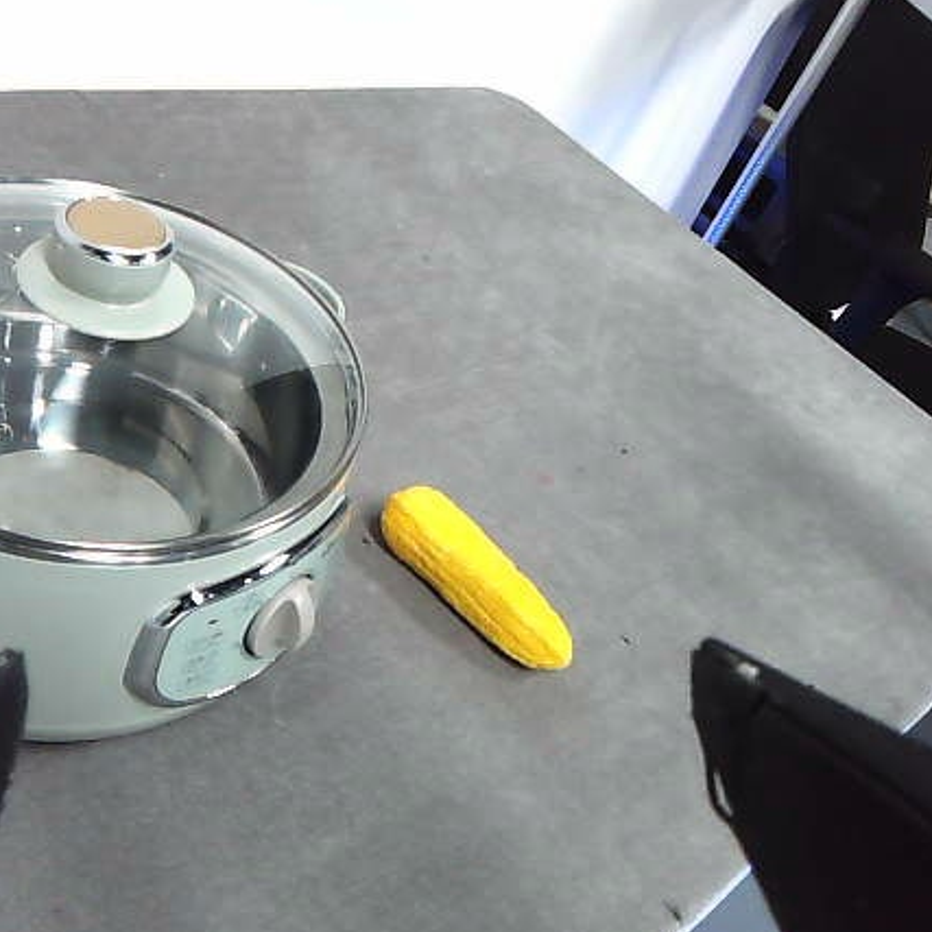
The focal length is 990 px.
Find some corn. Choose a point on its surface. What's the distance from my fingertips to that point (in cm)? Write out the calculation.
Where the fingertips would meet: pixel (360, 677), depth ≈ 13.3 cm
Corn: pixel (428, 531), depth ≈ 56.0 cm
Ahead = object depth - fingertip depth = 56.0 - 13.3 = 42.7 cm
Right of the fingertips ≈ 3.9 cm
Down from the fingertips ≈ 0.4 cm
Distance = sqrt(ahead^2 + right^2 + down^2) = sqrt(42.7^2 + 3.9^2 + 0.4^2) = 42.9 cm
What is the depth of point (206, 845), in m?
0.425
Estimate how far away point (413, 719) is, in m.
0.505
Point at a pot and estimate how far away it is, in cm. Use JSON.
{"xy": [55, 437], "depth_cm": 52.9}
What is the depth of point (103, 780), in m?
0.431
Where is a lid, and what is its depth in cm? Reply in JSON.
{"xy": [55, 367], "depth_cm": 50.3}
